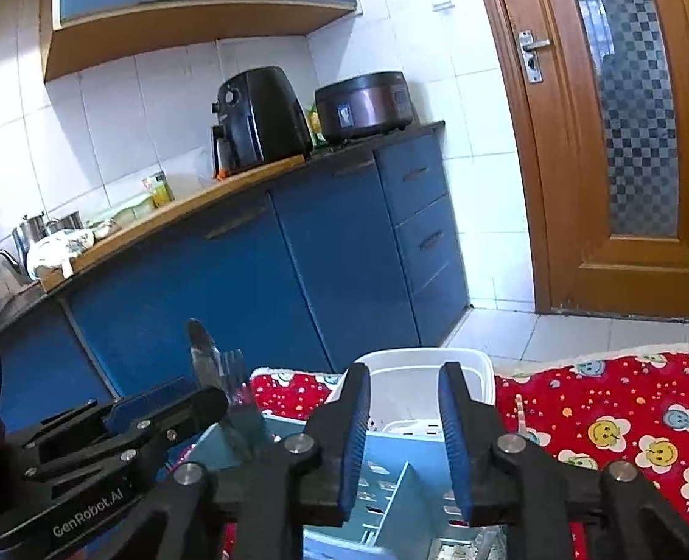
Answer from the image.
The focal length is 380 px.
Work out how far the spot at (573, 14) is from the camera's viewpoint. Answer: Maybe 760 millimeters.
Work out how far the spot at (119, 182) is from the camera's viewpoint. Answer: Maybe 942 millimeters.
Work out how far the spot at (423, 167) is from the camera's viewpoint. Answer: Maybe 1194 millimeters.
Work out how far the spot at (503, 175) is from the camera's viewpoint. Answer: Maybe 1190 millimeters.
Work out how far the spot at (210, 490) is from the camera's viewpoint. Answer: Maybe 70 millimeters.
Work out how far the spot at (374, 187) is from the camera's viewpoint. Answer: Maybe 1015 millimeters.
